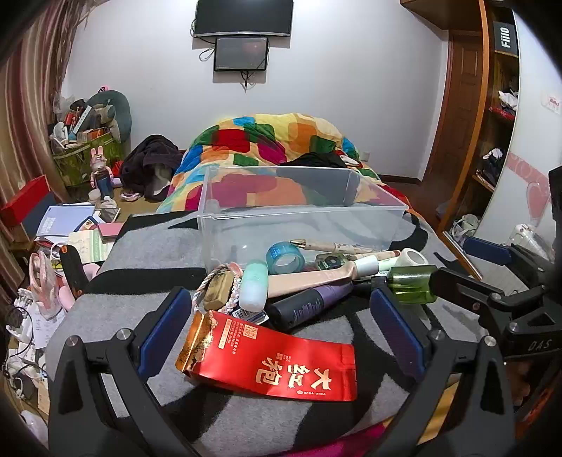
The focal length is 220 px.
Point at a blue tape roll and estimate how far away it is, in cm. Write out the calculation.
Location: (283, 257)
Opposite edges: (266, 260), (302, 255)
Apparent span = sqrt((302 - 266)**2 + (260 - 255)**2) = 36 px
Real span ~ 3.8 cm
Distance = focal length * real span / apparent span = 220 * 3.8 / 36 = 23.2 cm
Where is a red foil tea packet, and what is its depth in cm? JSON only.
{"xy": [227, 351], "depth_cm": 12.8}
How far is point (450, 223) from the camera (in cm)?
125.5
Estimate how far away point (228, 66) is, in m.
1.253
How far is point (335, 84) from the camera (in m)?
1.526
